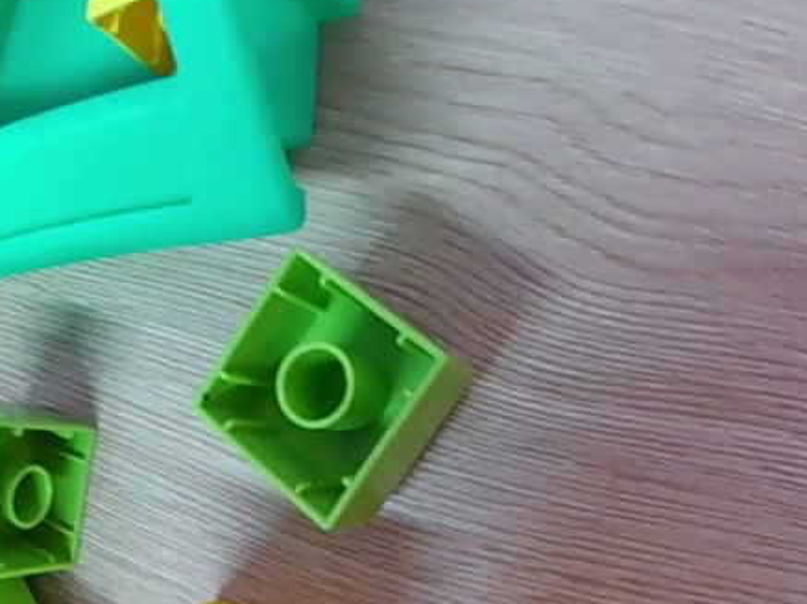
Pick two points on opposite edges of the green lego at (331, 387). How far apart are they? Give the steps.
Real size ≈ 3.3 cm
Edges: (268, 476), (387, 311)
Size in pixels = √((387 − 268)² + (476 − 311)²) = 203 px
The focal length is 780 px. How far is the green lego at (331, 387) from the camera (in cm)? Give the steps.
Distance from the camera = focal length × real size / size in pixels = 780 × 3.3 / 203 = 12.7 cm
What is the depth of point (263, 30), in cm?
10.7
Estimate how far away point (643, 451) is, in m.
0.128
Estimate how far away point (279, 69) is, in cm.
11.8
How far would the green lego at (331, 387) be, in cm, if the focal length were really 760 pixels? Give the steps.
Distance from the camera = focal length × real size / size in pixels = 760 × 3.3 / 203 = 12.4 cm
